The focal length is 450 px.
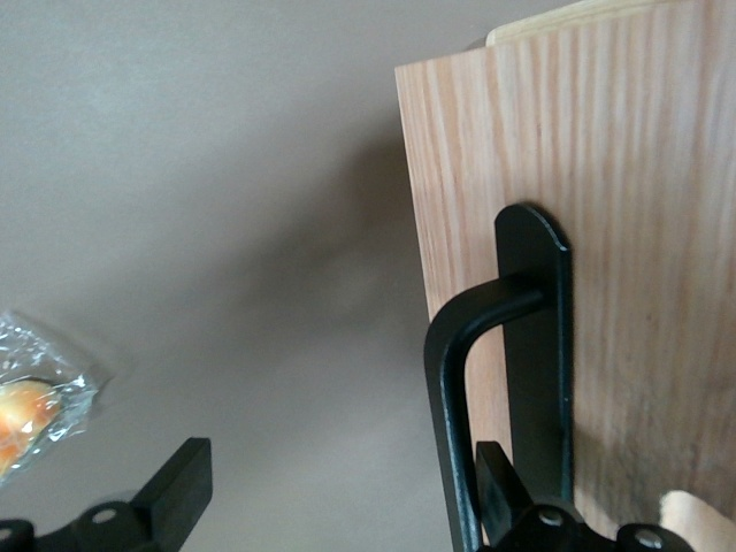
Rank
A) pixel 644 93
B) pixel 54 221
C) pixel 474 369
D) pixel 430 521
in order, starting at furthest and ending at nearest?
pixel 430 521 > pixel 54 221 > pixel 474 369 > pixel 644 93

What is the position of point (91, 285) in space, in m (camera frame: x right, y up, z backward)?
(-0.195, -0.003, -0.310)

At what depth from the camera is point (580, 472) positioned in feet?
0.463

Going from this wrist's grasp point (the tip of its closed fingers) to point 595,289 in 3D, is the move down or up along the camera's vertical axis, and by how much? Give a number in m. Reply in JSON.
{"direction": "up", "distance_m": 0.050}

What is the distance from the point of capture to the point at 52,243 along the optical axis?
0.961ft

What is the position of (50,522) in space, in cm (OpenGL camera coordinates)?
(-25.7, -19.3, -35.6)

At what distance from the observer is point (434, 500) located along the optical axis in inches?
20.12

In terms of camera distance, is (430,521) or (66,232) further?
(430,521)

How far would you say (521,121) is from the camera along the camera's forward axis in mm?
131

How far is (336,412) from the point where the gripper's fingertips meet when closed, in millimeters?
265

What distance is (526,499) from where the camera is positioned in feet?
0.365

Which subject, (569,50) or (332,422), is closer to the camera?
(569,50)

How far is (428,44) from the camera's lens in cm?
33.2

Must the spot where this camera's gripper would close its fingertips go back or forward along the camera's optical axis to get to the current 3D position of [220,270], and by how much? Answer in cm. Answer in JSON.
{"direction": "forward", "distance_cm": 17.4}

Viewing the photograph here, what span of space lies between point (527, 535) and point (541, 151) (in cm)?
9.8

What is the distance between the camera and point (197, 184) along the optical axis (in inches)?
12.25

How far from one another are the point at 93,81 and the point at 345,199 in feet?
0.590

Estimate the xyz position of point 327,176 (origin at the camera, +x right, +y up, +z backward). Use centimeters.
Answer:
(-3.4, 8.1, -34.1)

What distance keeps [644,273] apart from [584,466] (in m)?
0.069

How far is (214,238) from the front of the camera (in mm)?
328

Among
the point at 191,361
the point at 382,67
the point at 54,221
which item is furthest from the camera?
the point at 191,361

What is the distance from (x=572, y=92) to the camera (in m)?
0.112

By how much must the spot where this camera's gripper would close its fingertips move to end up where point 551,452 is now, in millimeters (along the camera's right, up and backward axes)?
(72, -4, 16)

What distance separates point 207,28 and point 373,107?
0.122m

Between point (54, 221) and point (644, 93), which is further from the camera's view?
point (54, 221)

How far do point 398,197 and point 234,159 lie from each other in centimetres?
13.1

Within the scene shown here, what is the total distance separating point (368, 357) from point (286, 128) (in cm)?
20.9
